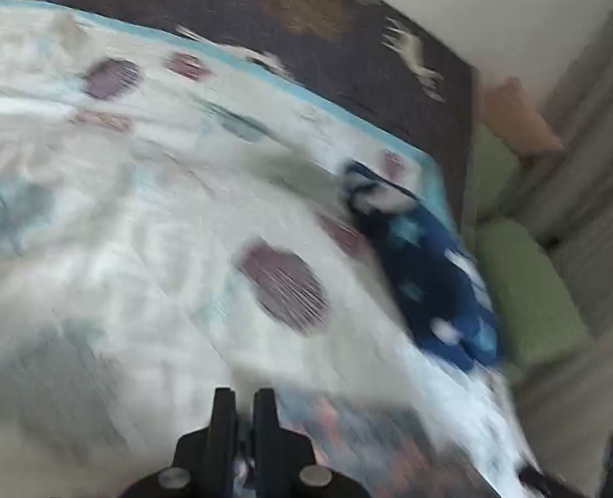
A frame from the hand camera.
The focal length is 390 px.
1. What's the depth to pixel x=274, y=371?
Approximately 320 mm
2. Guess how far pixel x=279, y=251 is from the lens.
Approximately 449 mm
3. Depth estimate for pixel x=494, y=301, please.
Approximately 1154 mm
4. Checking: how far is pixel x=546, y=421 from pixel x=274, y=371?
Approximately 1271 mm
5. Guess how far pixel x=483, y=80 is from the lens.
Approximately 1313 mm
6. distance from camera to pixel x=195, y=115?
Approximately 662 mm
